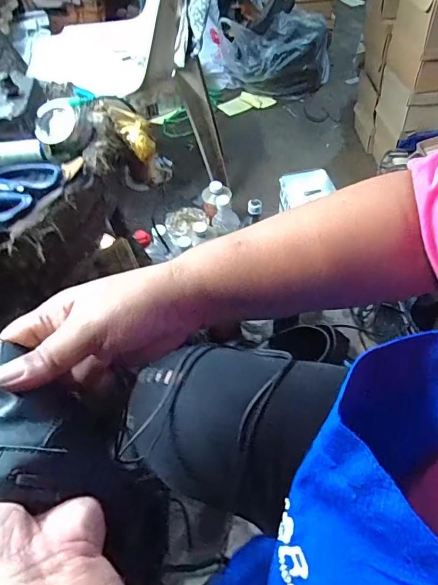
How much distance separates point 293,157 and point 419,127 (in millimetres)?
432

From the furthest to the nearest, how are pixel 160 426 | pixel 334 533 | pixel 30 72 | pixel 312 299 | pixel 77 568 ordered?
pixel 30 72, pixel 160 426, pixel 312 299, pixel 77 568, pixel 334 533

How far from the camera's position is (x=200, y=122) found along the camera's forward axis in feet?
3.337

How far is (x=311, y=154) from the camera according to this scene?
1.349m

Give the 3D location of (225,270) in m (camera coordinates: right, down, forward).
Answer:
(0.005, -0.016, 0.282)

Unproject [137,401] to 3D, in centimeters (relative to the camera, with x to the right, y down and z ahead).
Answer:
(-8.0, 10.7, 45.1)

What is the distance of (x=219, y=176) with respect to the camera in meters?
1.110

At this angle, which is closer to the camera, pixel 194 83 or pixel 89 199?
pixel 89 199

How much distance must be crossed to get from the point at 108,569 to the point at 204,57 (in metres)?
1.613

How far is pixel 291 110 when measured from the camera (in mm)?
1467

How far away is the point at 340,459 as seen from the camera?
0.166 meters

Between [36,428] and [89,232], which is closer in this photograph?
[36,428]

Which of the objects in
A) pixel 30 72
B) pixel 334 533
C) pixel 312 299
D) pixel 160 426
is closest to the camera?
pixel 334 533

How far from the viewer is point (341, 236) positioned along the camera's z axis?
27.7 centimetres

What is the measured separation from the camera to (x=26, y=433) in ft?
0.838

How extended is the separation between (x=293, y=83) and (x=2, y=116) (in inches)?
50.59

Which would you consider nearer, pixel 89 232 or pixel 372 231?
pixel 372 231

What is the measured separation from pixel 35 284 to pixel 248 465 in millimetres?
267

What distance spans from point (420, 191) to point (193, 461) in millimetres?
305

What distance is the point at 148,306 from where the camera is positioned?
0.886 ft

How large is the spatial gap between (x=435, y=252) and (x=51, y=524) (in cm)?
26.8

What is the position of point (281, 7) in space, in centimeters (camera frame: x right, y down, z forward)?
(22.3, -101.6, 141.0)

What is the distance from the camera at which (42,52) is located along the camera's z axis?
3.712ft
